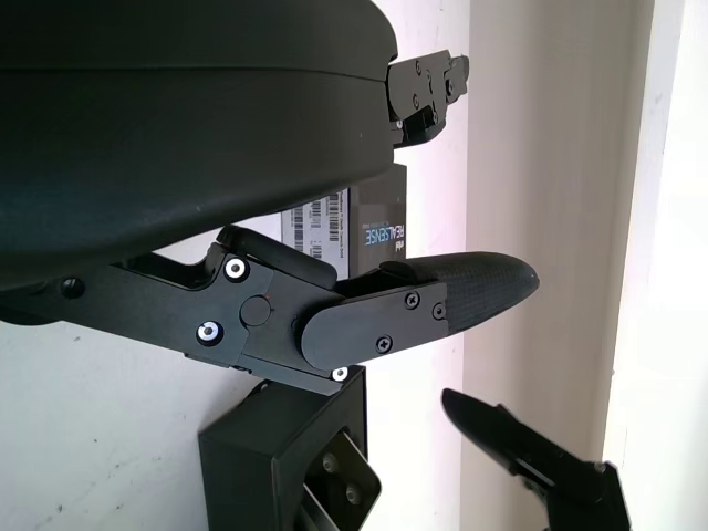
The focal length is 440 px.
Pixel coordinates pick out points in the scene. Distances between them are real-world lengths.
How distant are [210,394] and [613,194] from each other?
29.2 cm

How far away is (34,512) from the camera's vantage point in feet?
0.28

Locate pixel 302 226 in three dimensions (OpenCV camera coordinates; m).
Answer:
(-0.016, -0.011, 0.139)

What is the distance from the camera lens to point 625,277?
0.30m

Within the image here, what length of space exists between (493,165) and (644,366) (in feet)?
0.61

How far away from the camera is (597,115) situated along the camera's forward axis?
11.55 inches

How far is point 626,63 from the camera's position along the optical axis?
0.28m

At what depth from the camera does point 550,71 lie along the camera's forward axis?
303 mm

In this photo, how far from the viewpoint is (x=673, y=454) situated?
355 millimetres

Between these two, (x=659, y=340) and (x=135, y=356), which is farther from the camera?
(x=659, y=340)

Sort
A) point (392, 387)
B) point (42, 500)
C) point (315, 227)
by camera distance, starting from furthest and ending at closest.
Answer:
point (392, 387), point (315, 227), point (42, 500)

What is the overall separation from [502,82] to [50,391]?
327 millimetres

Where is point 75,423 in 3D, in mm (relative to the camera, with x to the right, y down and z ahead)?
(-59, 34, 91)

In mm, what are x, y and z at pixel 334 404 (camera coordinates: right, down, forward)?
(-6, 44, 133)

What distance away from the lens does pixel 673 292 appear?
1.016 ft

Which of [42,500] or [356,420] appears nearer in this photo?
[42,500]

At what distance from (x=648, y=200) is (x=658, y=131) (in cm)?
4.4

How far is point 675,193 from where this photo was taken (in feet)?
0.94

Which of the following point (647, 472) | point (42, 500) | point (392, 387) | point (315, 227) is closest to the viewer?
point (42, 500)

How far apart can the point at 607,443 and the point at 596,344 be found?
0.243 ft

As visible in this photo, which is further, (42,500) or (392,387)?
(392,387)

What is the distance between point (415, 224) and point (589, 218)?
143 millimetres

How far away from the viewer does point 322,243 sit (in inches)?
5.44
